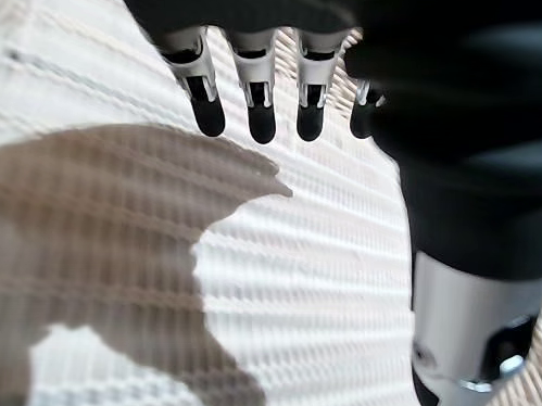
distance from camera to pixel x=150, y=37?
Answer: 0.093 m.
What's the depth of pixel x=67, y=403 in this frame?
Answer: 0.084 m.
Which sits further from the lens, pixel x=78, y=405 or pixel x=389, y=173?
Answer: Pixel x=389, y=173.
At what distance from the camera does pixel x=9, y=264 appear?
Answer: 0.090 m.
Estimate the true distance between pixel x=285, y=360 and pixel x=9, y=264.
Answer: 0.100 m.
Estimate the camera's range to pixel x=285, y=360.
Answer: 0.134 m.
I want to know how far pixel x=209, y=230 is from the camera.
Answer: 0.138 m.
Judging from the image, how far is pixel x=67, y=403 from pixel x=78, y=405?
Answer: 0.003 m.
